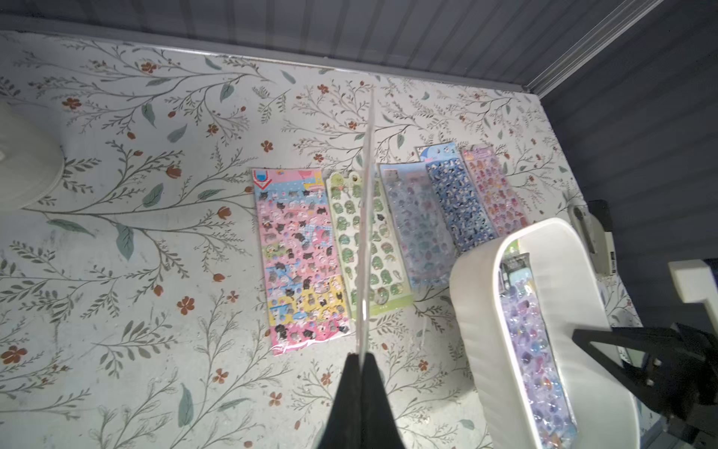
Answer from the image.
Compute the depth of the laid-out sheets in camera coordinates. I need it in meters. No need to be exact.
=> 0.33 m
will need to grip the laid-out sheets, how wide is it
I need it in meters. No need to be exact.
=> 0.10 m
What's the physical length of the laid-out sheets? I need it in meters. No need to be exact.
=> 0.22 m
